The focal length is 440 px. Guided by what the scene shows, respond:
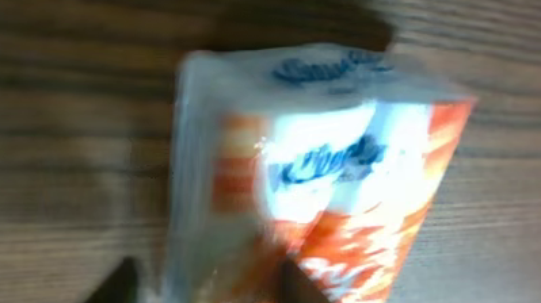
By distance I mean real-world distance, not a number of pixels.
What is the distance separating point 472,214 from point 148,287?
0.331 feet

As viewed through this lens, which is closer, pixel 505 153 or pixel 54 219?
pixel 54 219

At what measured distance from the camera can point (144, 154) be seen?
90 mm

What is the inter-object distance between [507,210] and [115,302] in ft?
0.425

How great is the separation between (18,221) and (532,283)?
18.6 cm

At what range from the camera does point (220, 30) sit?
0.082m

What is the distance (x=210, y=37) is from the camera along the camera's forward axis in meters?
0.082

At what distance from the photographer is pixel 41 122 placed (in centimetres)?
7.8

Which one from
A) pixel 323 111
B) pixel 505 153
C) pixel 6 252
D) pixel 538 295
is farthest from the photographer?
pixel 538 295

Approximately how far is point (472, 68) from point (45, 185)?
10.2 cm

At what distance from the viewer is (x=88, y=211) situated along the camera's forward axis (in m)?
0.093

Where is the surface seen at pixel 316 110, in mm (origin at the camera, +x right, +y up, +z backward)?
(7, 6, -69)

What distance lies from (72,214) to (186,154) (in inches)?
1.22

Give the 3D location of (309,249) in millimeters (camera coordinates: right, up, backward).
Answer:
(7, -18, -87)

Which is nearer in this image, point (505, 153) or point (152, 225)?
point (152, 225)

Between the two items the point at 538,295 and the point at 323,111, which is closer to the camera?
the point at 323,111

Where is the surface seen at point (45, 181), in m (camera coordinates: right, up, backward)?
(-0.046, -0.006, -0.085)

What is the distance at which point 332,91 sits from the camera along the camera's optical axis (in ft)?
0.248

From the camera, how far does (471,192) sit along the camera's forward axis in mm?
141

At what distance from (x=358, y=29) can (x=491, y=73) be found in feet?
0.141

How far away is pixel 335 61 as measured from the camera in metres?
0.087

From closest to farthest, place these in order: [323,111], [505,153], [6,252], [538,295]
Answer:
1. [323,111]
2. [6,252]
3. [505,153]
4. [538,295]

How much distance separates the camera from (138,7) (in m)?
0.074
